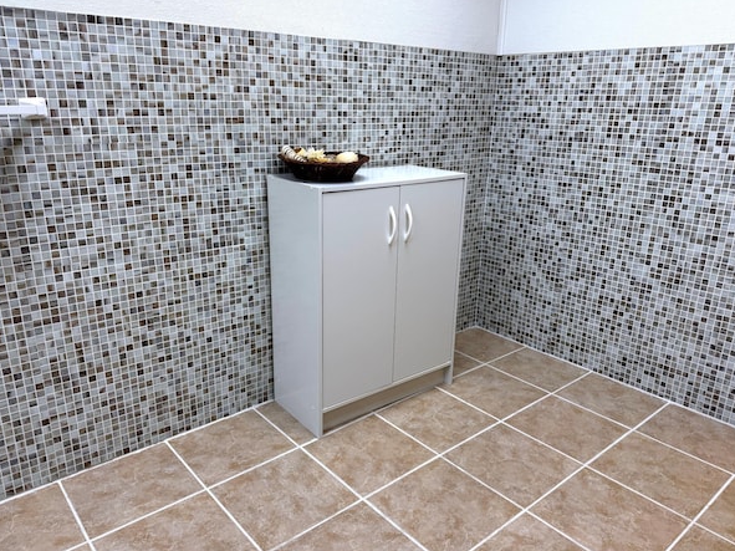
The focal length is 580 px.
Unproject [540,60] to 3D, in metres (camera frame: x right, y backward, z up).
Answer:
(0.82, -2.76, 1.03)

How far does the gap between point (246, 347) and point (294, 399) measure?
0.28 metres

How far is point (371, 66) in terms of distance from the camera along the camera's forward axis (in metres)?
2.42

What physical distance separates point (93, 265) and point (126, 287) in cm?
13

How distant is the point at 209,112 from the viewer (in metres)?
2.01

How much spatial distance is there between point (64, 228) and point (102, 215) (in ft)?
0.40

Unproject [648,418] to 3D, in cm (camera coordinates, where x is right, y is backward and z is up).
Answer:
(117, -241, -59)

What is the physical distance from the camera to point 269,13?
6.82 ft

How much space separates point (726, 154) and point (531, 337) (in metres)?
1.25

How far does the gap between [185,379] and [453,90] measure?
179 cm

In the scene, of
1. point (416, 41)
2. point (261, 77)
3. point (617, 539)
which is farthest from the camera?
point (416, 41)

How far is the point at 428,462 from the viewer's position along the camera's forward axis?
209cm

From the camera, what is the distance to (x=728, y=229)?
2.27 meters

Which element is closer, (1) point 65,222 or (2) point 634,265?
(1) point 65,222

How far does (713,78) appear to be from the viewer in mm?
2221

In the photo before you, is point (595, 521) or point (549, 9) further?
point (549, 9)

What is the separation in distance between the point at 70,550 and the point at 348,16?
2.08m

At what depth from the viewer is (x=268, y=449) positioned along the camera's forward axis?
2144 mm

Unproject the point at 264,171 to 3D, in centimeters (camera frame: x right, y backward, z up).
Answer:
(-40, -221, 40)

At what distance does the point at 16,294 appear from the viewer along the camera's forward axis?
1756 millimetres

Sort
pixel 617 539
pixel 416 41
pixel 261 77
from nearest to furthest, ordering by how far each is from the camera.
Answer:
pixel 617 539 < pixel 261 77 < pixel 416 41

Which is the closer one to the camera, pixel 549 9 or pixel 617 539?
pixel 617 539

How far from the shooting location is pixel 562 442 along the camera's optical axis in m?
2.23
